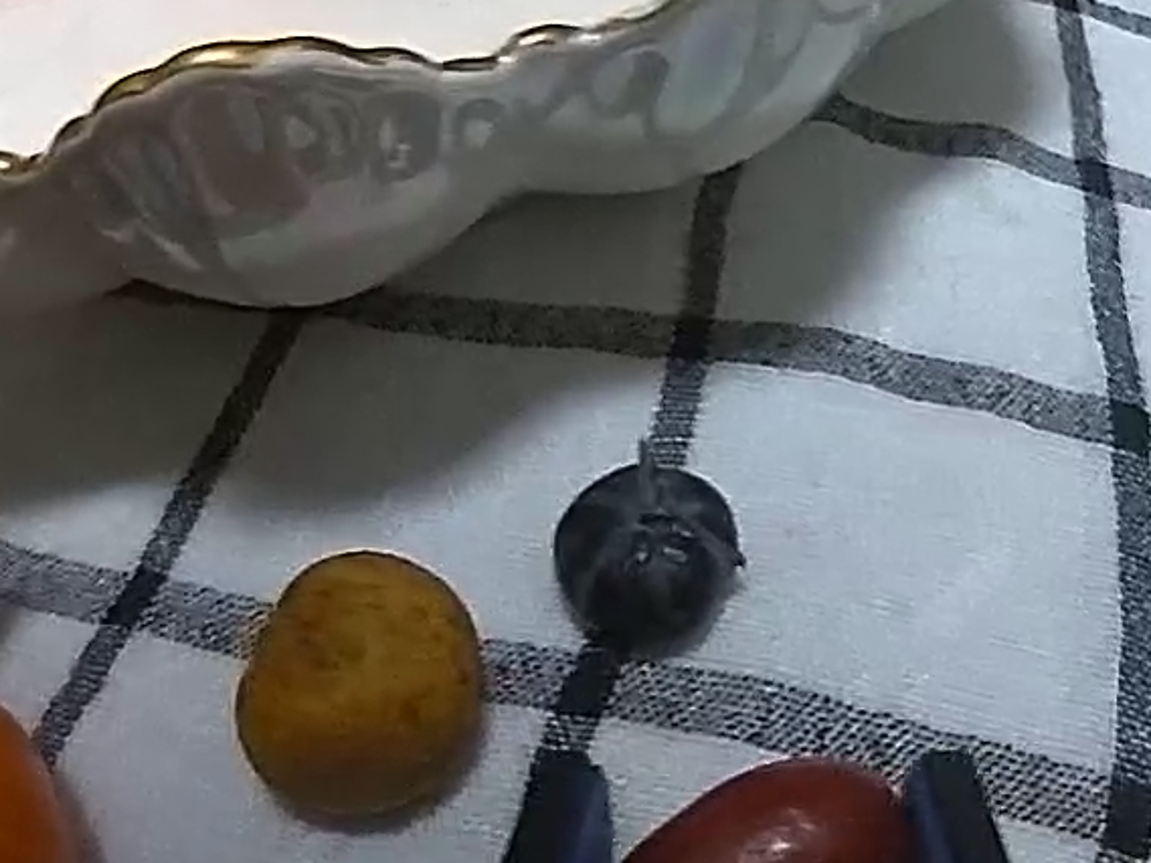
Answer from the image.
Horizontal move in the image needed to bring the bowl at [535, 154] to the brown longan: left.
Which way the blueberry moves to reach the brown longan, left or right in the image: left.
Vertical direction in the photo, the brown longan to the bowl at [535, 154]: up.
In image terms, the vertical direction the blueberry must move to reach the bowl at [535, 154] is up.
